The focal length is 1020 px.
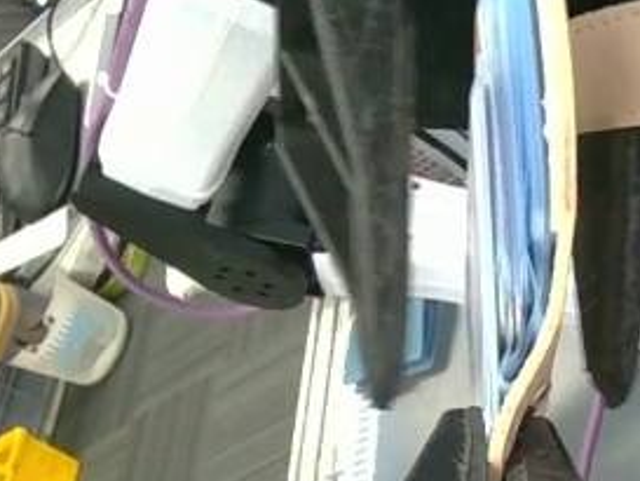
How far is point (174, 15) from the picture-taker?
36.8cm

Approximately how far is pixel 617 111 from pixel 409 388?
0.73 m

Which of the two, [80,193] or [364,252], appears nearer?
[364,252]

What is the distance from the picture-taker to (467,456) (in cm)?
11.6

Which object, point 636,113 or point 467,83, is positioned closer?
point 636,113

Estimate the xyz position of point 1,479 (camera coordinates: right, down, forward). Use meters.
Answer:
(-1.002, 0.775, 3.455)

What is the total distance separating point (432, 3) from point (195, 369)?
10.101ft

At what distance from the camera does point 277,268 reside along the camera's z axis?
20.46 inches

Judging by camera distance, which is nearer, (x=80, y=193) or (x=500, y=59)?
(x=500, y=59)

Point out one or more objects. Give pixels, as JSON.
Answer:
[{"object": "card holder", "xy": [542, 12]}]

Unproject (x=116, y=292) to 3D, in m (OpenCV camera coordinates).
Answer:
(-0.736, 0.200, 3.991)

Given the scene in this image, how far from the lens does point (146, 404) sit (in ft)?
11.11

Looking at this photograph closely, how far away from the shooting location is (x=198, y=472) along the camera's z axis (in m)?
2.89

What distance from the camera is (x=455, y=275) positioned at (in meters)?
0.53

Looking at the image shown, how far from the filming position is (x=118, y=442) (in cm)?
343.2

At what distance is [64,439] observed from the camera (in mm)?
3808

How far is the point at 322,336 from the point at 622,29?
89.1cm

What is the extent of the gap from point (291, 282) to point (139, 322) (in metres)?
3.32
